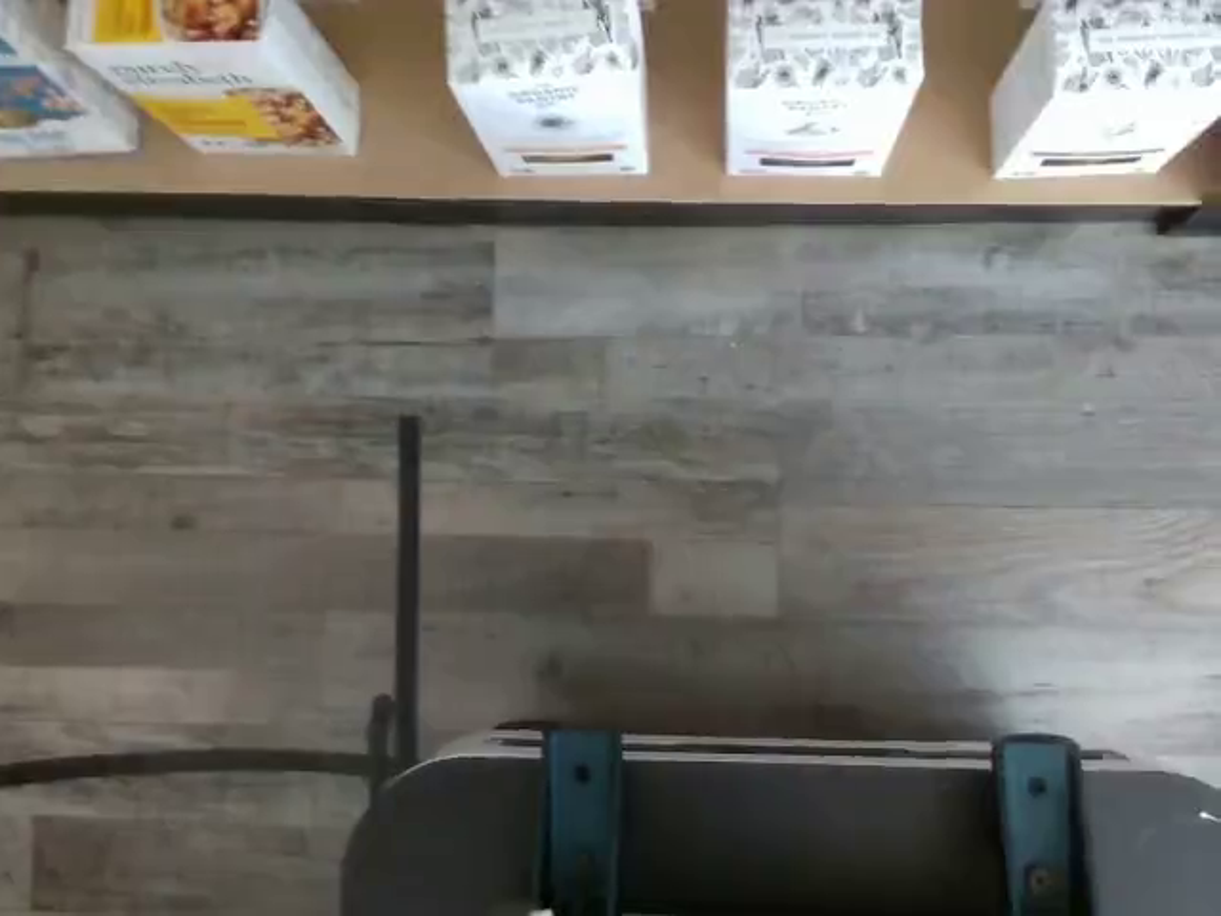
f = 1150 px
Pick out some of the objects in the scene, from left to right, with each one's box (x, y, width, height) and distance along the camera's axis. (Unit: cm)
- white box: [0, 0, 139, 158]; 85.3 cm
- yellow and white box: [69, 0, 292, 155]; 77.8 cm
- white box: [446, 0, 203, 176]; 74.8 cm
- white box: [725, 0, 198, 177]; 72.5 cm
- white box: [992, 0, 229, 177]; 71.2 cm

